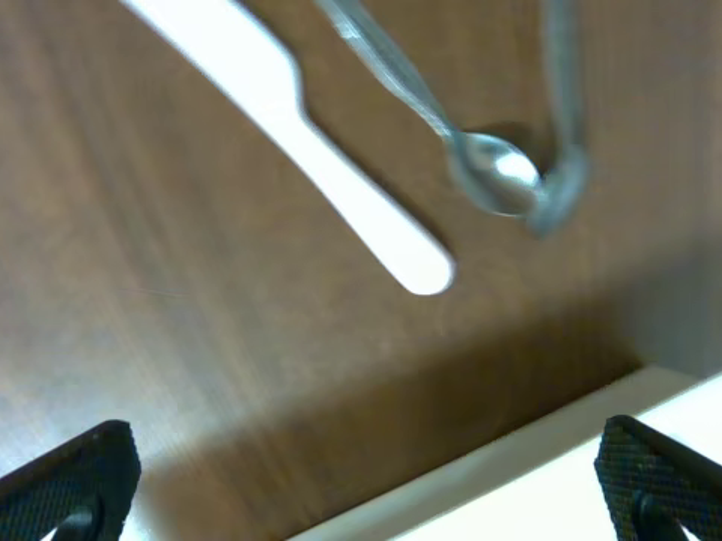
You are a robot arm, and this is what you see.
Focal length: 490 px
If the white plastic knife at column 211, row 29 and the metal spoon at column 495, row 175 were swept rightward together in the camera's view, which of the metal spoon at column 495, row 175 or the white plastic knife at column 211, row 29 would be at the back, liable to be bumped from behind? the white plastic knife
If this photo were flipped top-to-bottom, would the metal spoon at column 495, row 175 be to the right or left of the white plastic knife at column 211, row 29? right
